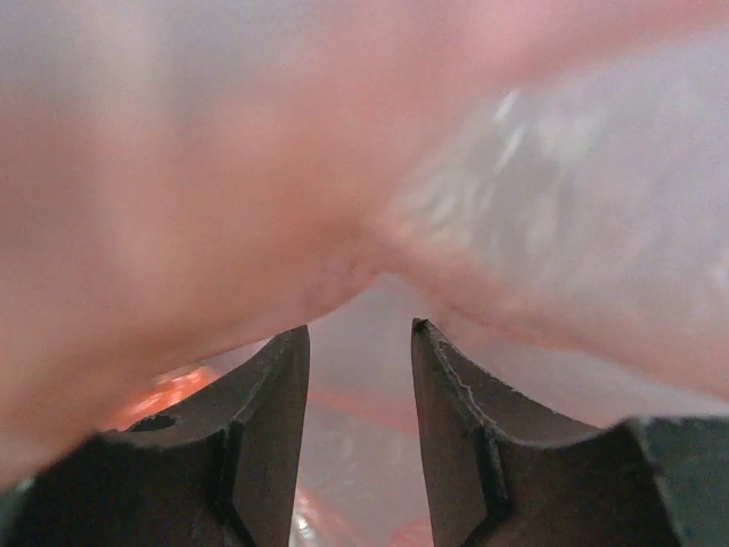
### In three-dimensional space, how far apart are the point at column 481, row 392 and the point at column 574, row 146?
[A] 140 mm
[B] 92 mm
[A]

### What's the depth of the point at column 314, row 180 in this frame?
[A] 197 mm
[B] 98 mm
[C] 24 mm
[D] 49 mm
[A]

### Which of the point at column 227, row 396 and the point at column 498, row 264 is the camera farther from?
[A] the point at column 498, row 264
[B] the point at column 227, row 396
[A]

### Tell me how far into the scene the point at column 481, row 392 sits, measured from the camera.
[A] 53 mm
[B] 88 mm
[B]

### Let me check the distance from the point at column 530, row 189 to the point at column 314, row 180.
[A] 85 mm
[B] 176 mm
[A]

